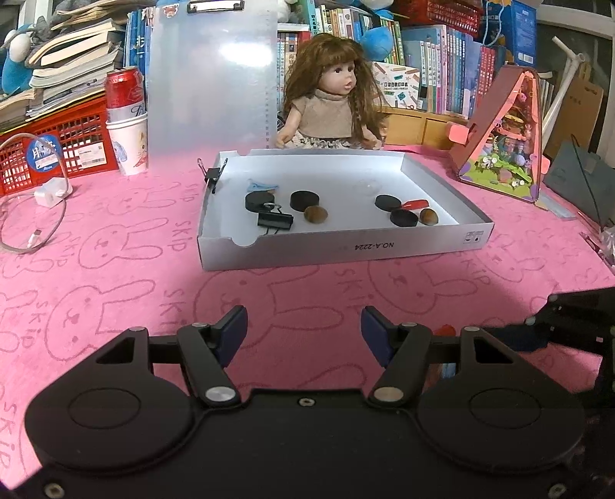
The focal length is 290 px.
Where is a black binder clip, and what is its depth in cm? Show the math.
Pixel: (275, 221)
Opposite edges: (258, 219), (293, 219)
Size in pixels = 293 - 258 = 35 px
Real size ≈ 3.6 cm
Depth = focal length × real size / size in pixels = 290 × 3.6 / 35 = 29.8 cm
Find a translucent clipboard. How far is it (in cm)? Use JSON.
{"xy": [211, 73], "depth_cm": 40.4}
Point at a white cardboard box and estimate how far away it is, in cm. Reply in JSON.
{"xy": [346, 246], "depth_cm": 24.4}
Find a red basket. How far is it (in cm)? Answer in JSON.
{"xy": [99, 126], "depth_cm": 39.6}
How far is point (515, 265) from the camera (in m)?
0.268
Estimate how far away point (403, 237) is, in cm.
25.2
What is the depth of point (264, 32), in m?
0.394
